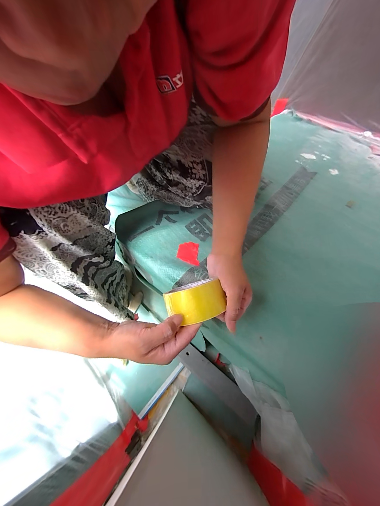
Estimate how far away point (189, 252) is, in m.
0.402
